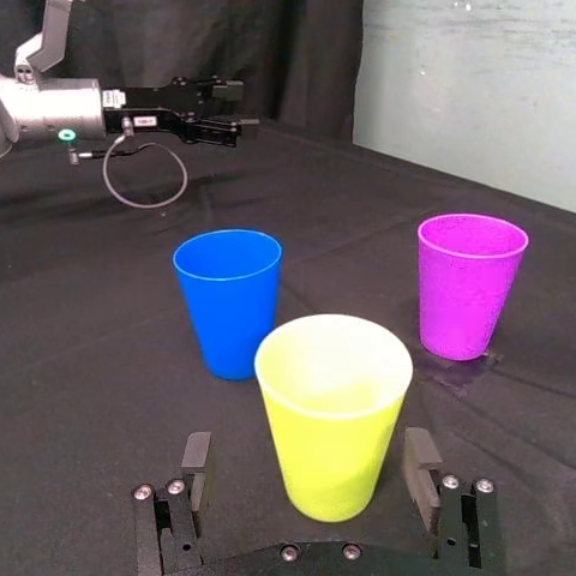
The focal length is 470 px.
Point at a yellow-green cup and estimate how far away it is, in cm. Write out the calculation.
Position in the image: (334, 372)
Endpoints: (320, 315), (368, 502)
Span in the image = sqrt((368 - 320)^2 + (502 - 315)^2) = 193 px
Actual span ≈ 9.1 cm
Distance = focal length * actual span / span in the image = 470 * 9.1 / 193 = 22.2 cm
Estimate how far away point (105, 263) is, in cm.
44.7
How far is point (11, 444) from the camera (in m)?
0.27
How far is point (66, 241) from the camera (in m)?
0.49
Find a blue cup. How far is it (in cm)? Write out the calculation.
Position in the image: (243, 263)
Endpoints: (227, 229), (227, 378)
Span in the image = 378 - 229 = 149 px
Actual span ≈ 9.5 cm
Distance = focal length * actual span / span in the image = 470 * 9.5 / 149 = 30.0 cm
